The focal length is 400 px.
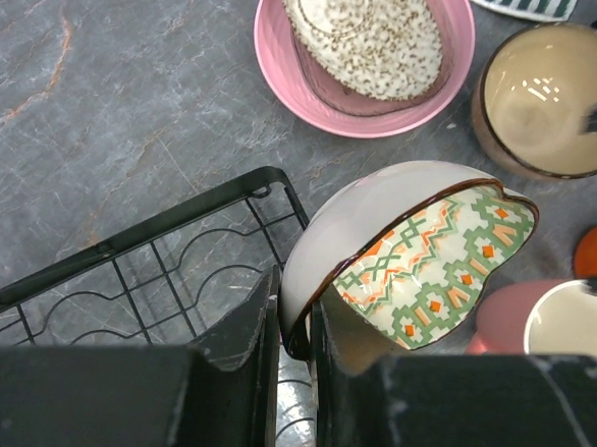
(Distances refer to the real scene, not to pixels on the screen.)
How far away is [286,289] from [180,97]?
12.54 inches

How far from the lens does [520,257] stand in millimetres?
361

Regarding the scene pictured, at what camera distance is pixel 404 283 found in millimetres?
180

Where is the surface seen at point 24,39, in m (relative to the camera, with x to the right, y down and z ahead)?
(-0.269, -0.182, 0.391)

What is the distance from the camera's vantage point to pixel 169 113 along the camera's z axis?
380mm

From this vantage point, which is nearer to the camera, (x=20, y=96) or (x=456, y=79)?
(x=456, y=79)

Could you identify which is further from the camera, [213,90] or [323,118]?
[213,90]

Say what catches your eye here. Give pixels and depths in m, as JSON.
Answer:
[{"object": "pink plate", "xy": [305, 93], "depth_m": 0.358}, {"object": "tan bowl", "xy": [545, 97], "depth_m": 0.358}, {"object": "gray tabletop", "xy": [91, 113], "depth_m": 0.381}, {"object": "oval dish", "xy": [361, 32], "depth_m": 0.362}, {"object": "small floral bowl", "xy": [427, 266], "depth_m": 0.177}, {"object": "dish rack", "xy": [171, 219], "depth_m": 0.317}]

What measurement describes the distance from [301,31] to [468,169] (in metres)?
0.288

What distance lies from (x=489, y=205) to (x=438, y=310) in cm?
5.6

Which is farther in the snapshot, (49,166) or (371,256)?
(49,166)

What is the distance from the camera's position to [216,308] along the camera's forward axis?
1.173 ft

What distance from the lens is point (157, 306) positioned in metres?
0.357

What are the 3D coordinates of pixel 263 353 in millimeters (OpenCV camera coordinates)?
(-7, 27, 83)

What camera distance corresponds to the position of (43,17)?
1.291 feet

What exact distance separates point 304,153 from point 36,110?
0.262 metres

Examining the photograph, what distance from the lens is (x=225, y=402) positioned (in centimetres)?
4.9

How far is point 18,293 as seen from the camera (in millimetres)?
328
